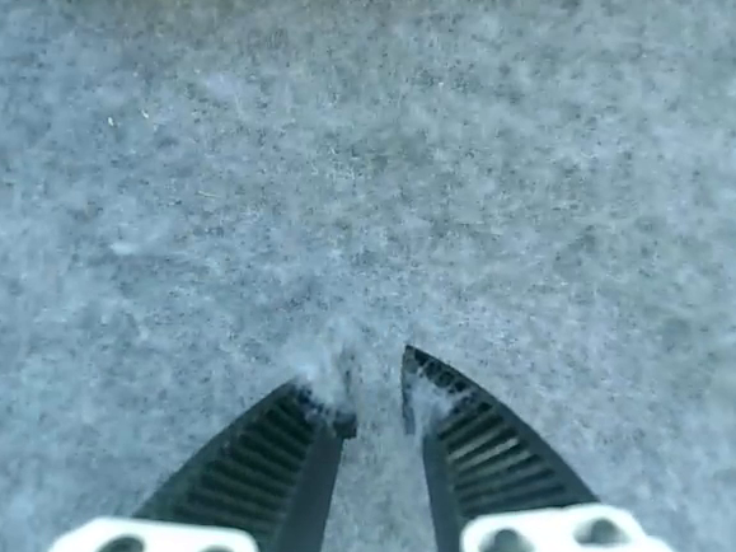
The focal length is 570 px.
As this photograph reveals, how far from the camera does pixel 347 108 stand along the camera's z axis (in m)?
0.137

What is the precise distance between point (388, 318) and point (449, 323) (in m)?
0.014

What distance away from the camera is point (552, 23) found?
0.445 ft

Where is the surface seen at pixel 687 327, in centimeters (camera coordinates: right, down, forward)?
(7.2, 1.2, 12.9)

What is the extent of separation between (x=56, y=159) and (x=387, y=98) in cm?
8.1

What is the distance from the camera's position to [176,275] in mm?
136

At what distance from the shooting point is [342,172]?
0.446ft

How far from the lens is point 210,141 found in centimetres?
13.8

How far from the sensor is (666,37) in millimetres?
134

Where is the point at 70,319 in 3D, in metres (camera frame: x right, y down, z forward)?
(-0.070, 0.010, 0.137)

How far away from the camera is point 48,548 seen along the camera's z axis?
13.3cm

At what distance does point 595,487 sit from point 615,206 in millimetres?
64

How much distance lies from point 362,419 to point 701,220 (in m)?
0.090

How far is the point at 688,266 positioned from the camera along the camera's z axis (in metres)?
0.130

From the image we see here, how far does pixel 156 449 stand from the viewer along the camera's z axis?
13.4 cm

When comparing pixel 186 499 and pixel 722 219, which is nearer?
pixel 186 499

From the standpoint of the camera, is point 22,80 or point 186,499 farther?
point 22,80

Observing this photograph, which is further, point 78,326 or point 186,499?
point 78,326

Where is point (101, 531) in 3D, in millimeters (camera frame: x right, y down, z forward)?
(-34, 32, 73)

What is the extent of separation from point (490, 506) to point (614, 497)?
0.058 m

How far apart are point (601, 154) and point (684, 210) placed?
2.3cm
